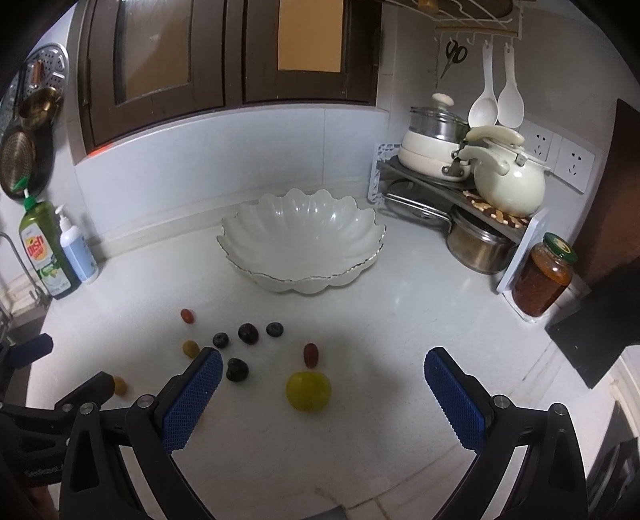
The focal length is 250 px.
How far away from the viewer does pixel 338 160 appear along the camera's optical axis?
56.9 cm

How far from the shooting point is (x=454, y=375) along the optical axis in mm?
82

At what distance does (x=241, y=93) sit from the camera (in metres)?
0.420

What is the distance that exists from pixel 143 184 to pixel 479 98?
726 millimetres

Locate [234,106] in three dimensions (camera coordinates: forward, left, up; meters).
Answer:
(0.435, 0.202, 0.380)

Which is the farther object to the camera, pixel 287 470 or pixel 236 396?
pixel 236 396

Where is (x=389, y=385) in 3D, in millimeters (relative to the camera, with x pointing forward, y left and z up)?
(268, -78, -133)

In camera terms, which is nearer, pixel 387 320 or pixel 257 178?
pixel 387 320

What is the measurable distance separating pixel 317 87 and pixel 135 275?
0.593m

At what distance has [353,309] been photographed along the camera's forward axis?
360 mm

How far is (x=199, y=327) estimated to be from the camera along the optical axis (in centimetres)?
31.9

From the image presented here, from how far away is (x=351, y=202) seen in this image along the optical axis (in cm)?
48.0

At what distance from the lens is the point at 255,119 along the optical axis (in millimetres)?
424

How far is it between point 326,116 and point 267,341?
1.598ft

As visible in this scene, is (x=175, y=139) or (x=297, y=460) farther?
(x=175, y=139)

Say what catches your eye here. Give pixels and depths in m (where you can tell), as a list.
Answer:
- dark board [592,336]
- kettle [507,179]
- yellow-green fruit [308,391]: 0.225 m
- jar [541,276]

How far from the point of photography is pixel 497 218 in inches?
13.58

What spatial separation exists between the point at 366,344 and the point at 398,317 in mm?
69
